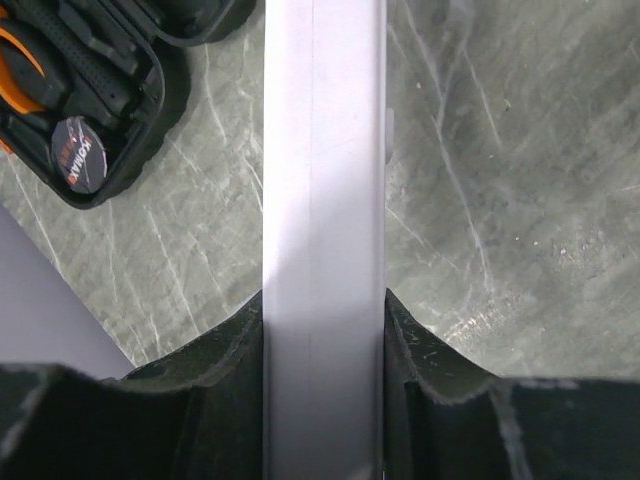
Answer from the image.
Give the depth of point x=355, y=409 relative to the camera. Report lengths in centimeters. Around 10.2 cm
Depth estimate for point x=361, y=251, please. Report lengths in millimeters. Around 101 mm
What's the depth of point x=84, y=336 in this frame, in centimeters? Around 42.0 cm
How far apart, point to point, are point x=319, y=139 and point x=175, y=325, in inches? Around 12.3 in
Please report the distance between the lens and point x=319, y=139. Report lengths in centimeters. Around 10.1 cm
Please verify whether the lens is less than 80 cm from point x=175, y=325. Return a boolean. True
